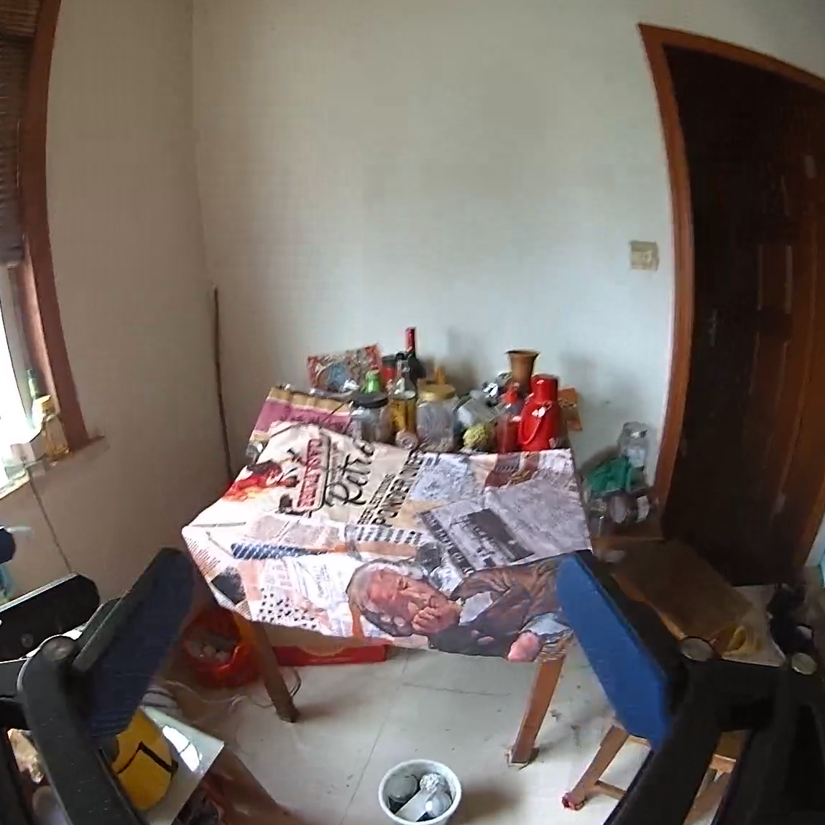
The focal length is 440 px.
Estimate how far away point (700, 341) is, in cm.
181.5
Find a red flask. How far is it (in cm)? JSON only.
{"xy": [538, 428], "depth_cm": 93.8}
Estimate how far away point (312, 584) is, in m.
0.754
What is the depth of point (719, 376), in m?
1.694
